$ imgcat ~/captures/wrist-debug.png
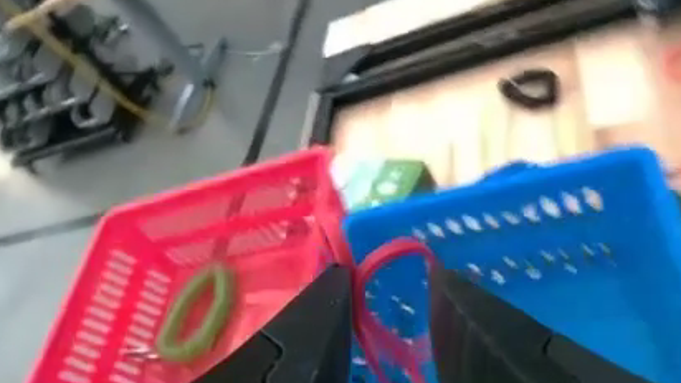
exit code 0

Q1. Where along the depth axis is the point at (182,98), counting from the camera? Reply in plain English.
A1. About 2.70 metres.

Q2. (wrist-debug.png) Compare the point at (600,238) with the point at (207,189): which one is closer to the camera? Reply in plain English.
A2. The closer one is the point at (600,238).

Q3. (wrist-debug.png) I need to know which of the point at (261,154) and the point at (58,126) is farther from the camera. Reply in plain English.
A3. The point at (58,126) is farther.

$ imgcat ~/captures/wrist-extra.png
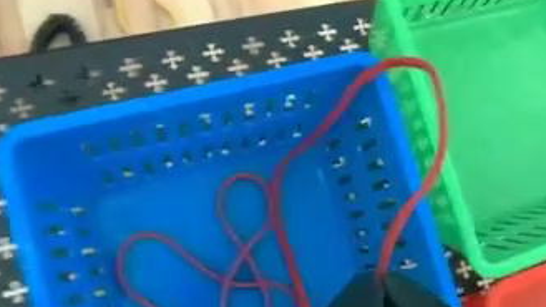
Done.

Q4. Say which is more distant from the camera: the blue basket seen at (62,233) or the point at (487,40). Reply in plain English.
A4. Farther: the point at (487,40)

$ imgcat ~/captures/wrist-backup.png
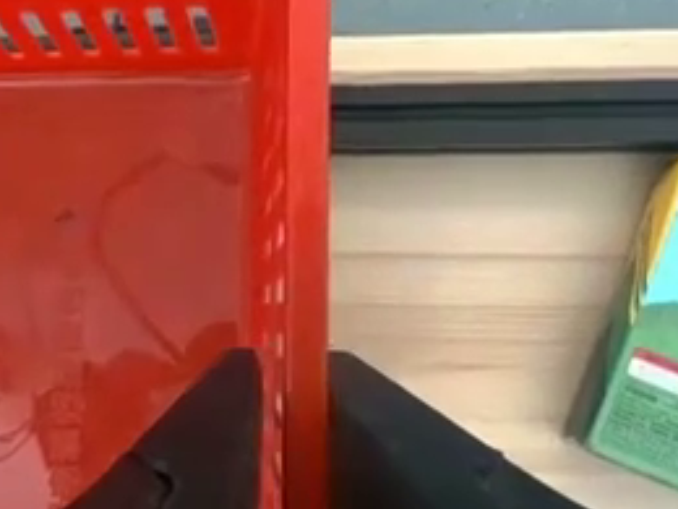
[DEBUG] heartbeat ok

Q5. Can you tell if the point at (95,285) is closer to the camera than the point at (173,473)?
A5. no

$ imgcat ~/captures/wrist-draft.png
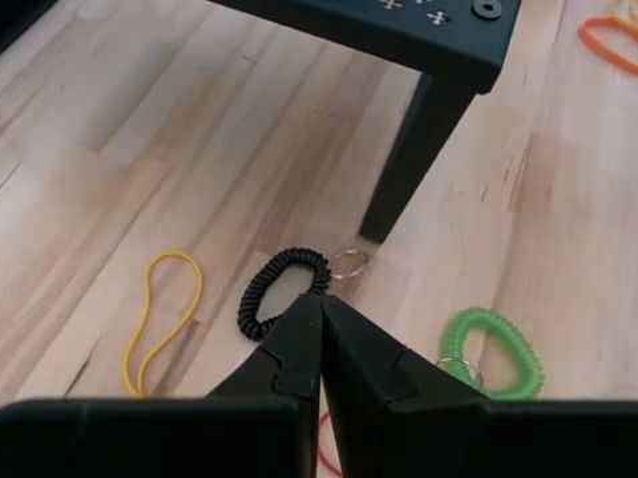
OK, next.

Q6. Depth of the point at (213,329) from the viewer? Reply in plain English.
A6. Close to 0.22 metres.

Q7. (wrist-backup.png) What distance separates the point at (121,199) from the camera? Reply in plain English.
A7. About 0.16 metres.

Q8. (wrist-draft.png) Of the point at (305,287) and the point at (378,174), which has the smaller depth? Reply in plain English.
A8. It looks like the point at (305,287) is nearer.

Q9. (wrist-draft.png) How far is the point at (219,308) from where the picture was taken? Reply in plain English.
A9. The camera is 0.23 metres from the point at (219,308).

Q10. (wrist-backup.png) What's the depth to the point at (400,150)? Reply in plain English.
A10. Around 0.28 metres.

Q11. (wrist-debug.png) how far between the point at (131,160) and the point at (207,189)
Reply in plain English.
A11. About 2.56 metres, straight-line.

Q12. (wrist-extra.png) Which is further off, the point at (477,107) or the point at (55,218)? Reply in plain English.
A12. Probably the point at (477,107).

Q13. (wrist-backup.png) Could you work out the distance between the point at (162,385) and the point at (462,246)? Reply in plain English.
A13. I'd say 0.15 metres.

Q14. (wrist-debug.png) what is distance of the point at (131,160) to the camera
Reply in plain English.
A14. Maybe 2.64 metres.

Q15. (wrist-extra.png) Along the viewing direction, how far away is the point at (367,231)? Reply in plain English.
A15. It's 0.20 metres away.

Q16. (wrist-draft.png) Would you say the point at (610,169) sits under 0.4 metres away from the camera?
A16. yes

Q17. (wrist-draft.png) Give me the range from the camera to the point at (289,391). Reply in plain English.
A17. The depth is 0.06 metres.

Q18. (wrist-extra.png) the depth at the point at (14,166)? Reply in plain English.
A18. That's 0.15 metres.

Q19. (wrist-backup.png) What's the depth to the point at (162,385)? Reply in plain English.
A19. 0.15 metres from the camera.

